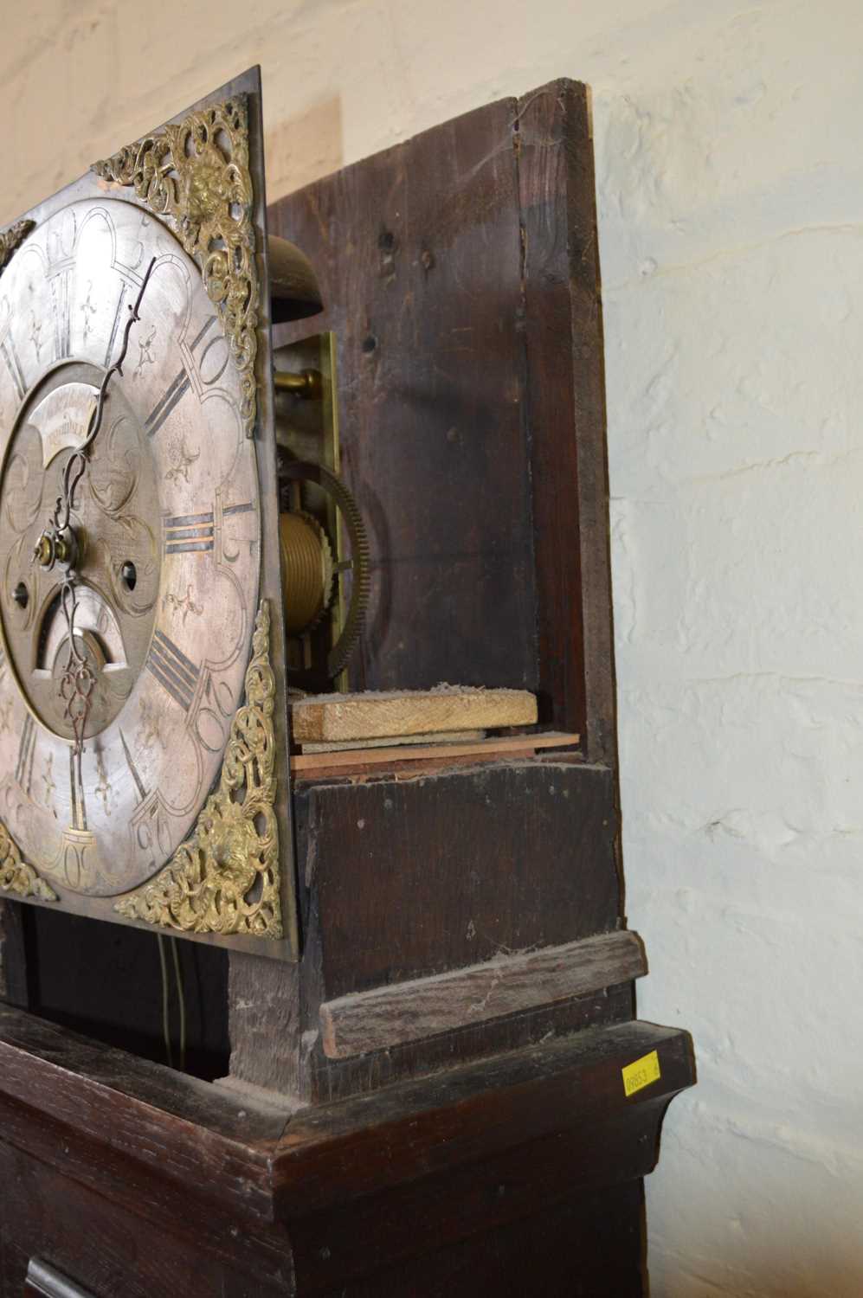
Q1. I'm curious how wide the ornate pierced brass corner mount located at (205, 215) is. No need to be exact.
A1. 9 centimeters.

Q2. Distance between the wooden seatboard located at (408, 714) and the wooden batten located at (476, 993) please
No need to be exact.
A2. 10 centimeters.

Q3. Range to the wooden batten located at (476, 993)? No need to be exact.
A3. 73 centimeters.

